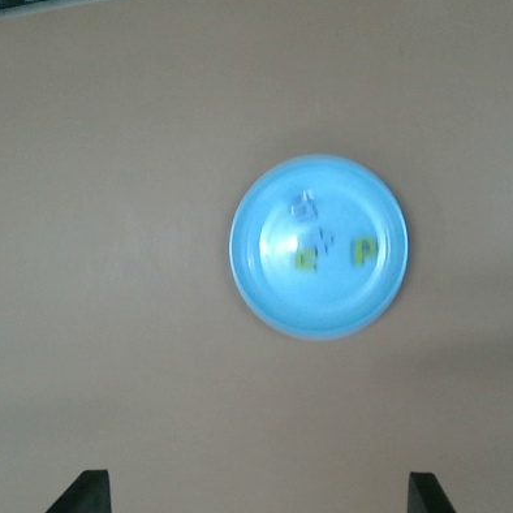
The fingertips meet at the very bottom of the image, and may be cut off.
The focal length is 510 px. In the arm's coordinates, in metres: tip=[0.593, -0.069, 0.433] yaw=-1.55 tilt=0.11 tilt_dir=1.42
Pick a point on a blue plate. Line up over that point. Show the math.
Blue plate: pixel (319, 236)
Where the gripper would land: (323, 337)
Gap right in the picture ≈ -0.003 m
Gap up in the picture ≈ 0.118 m
Picture right, in the arm's axes = (cos(yaw), sin(yaw)) = (cos(-1.55), sin(-1.55)) = (0.021, -1.000)
Picture up, in the arm's axes = (-sin(yaw), cos(yaw)) = (1.000, 0.021)
Move = gap right × picture right + gap up × picture up = -0.003 × (0.021, -1.000) + 0.118 × (1.000, 0.021) = (0.118, 0.005) m
Target = tip + move = (0.593, -0.069) + (0.118, 0.005) = (0.711, -0.064) m
Distance to move = √(0.118² + 0.005²) = 0.118 m
Already lined up (within 0.02 m)? 0.118 ≥ 0.02, so no
